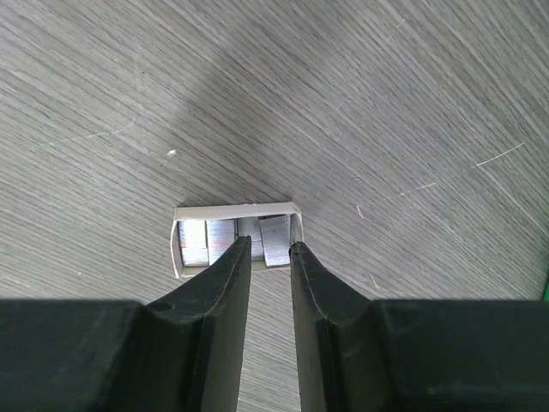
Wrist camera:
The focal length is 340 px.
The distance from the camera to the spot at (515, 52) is 16 cm.
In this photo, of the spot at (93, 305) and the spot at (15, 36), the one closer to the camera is the spot at (93, 305).
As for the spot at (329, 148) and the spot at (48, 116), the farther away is the spot at (329, 148).
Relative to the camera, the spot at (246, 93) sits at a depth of 14 cm.
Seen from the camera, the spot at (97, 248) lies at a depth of 15 cm.
